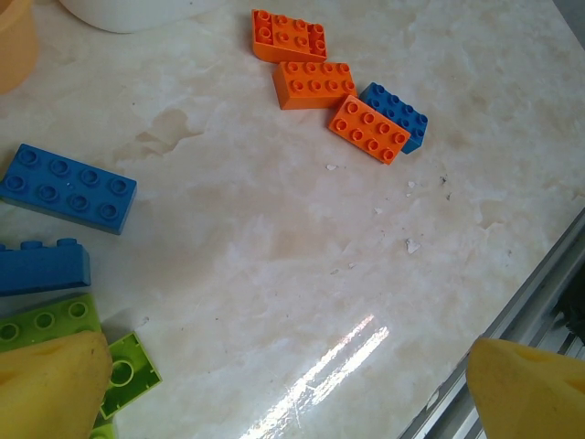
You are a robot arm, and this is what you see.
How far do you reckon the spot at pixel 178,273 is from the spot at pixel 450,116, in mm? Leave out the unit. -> 307
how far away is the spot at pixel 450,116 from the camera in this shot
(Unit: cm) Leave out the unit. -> 36.6
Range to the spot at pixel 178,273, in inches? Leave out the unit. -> 9.1
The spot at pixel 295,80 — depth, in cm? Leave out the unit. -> 27.4
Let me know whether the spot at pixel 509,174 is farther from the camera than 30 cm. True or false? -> True.
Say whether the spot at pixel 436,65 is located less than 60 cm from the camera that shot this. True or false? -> True.
